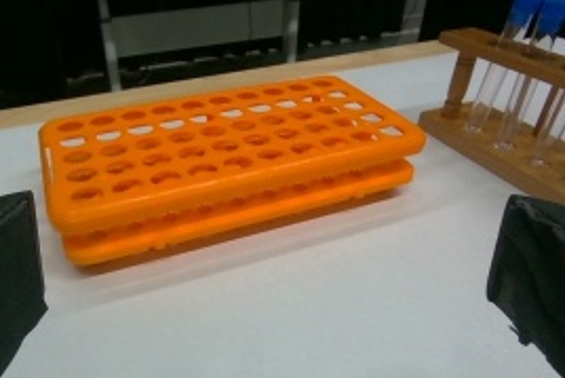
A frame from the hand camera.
The side of the image the orange plastic rack at pixel (176,169) must move toward to reach the test tube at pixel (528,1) is the right.
The vertical direction in the picture that takes the test tube to the orange plastic rack at pixel (176,169) is down.
